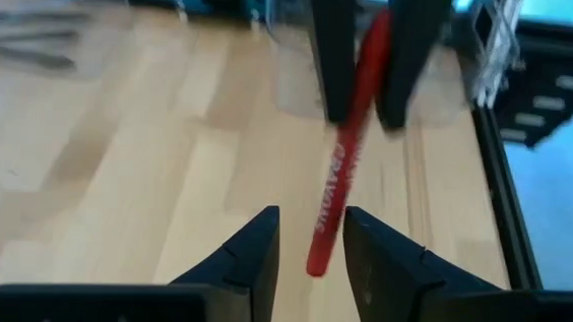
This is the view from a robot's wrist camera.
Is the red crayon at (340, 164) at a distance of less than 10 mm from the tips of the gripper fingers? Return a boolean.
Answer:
false
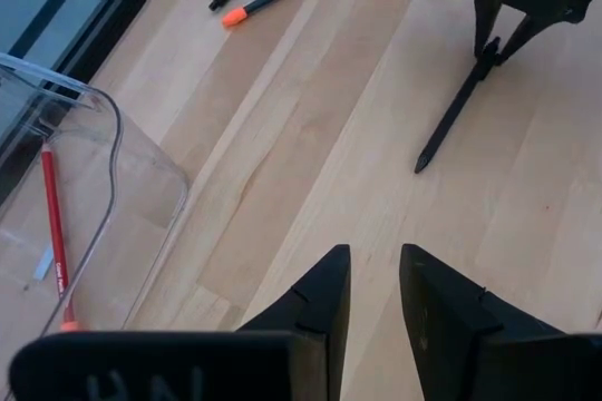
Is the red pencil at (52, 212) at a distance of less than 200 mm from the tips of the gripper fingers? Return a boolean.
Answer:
false
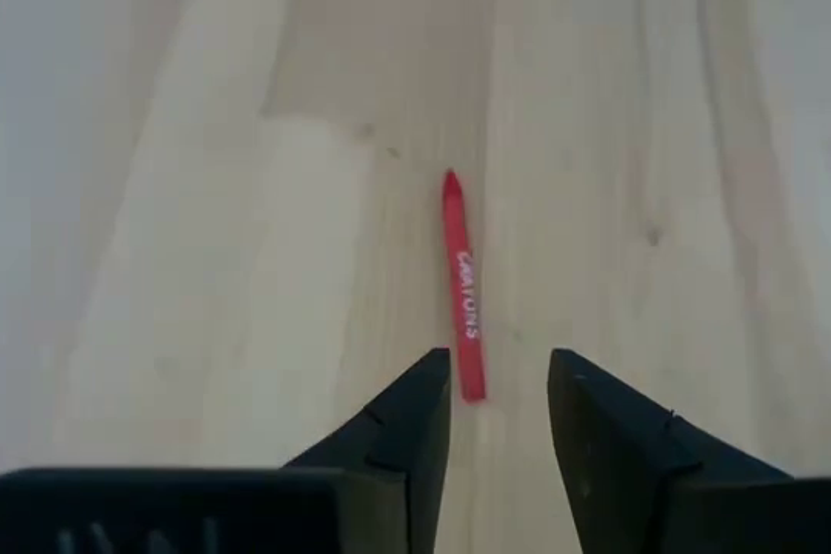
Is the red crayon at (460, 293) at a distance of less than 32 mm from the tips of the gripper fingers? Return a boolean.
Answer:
false
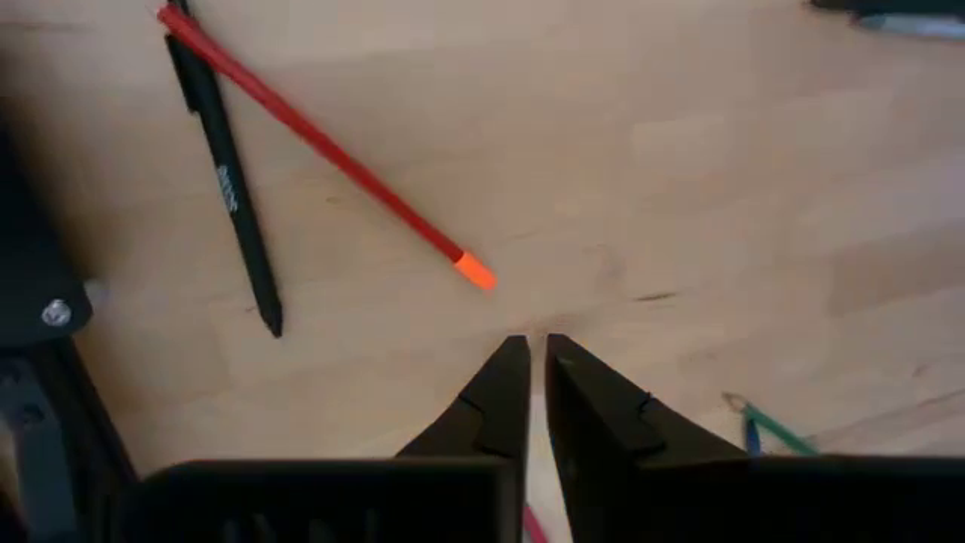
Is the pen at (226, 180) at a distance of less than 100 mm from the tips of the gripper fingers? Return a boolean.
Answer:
false
